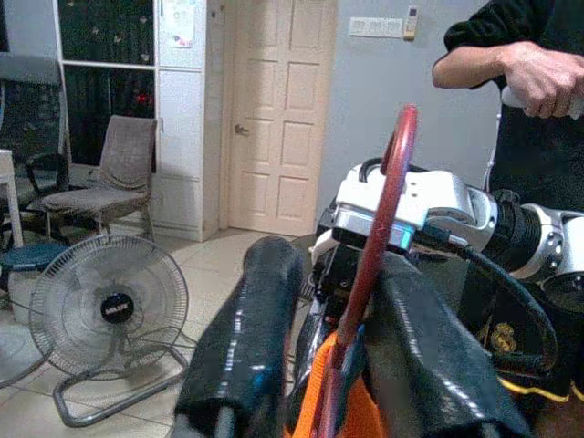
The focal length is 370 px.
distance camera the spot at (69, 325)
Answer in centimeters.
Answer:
105.3 cm
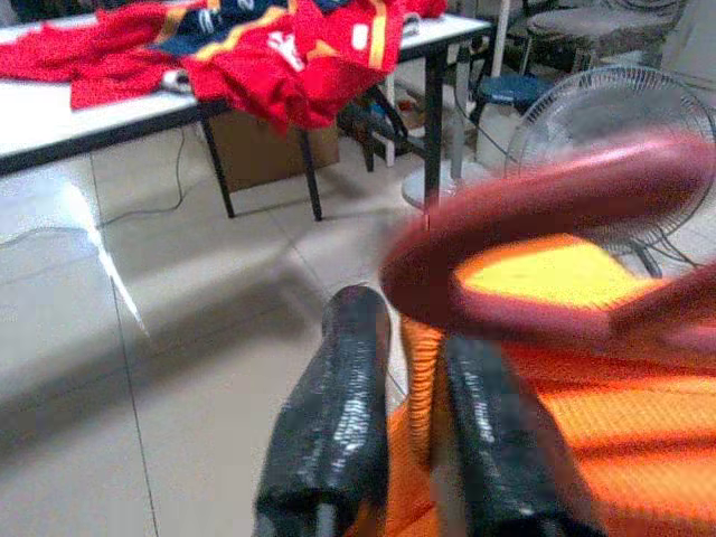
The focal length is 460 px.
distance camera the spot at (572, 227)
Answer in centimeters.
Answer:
5.4 cm
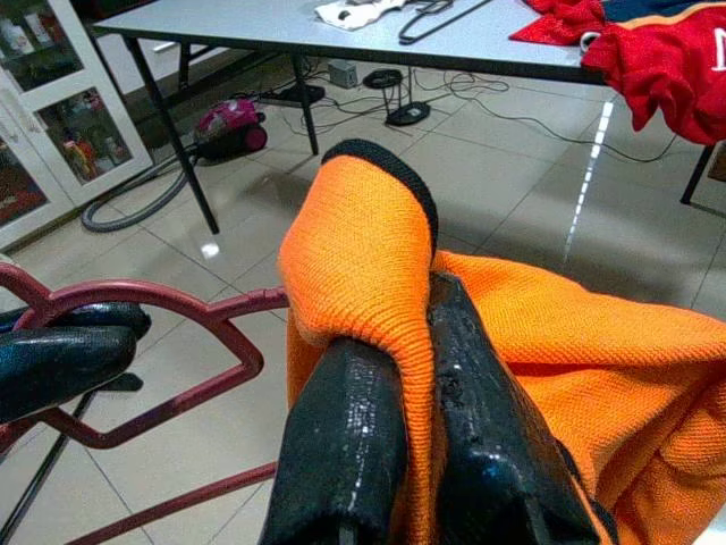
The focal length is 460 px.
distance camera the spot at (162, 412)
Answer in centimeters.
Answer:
18.5 cm
